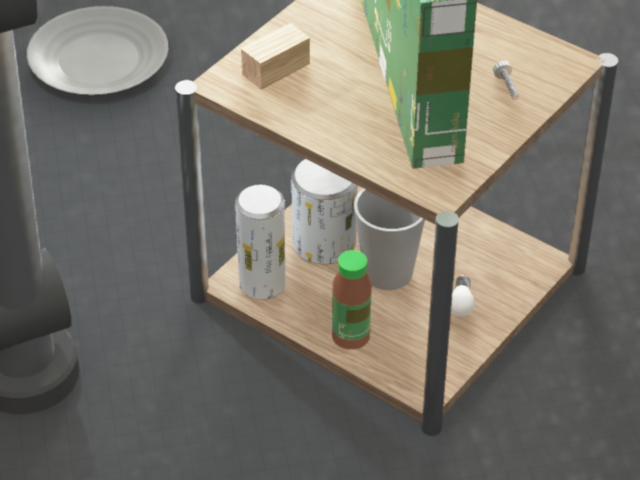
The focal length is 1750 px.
The block at pixel (275, 56) sits 5.8ft from the camera.
By my estimate, the bottle at pixel (351, 302) is 6.1ft from the camera.
The cup at pixel (387, 240) lies at roughly 6.3ft from the camera.
In this image, the depth of the spot at pixel (302, 239) is roughly 6.5ft.
The bottle at pixel (351, 302) and the block at pixel (275, 56) are 0.9ft apart.
Measured from the camera, the can at pixel (322, 214) is 6.4ft away.
Depth comparison of the spot at pixel (607, 148) and the spot at pixel (211, 461): the farther is the spot at pixel (607, 148).
The cup at pixel (387, 240) and the can at pixel (322, 214) are 0.3ft apart.
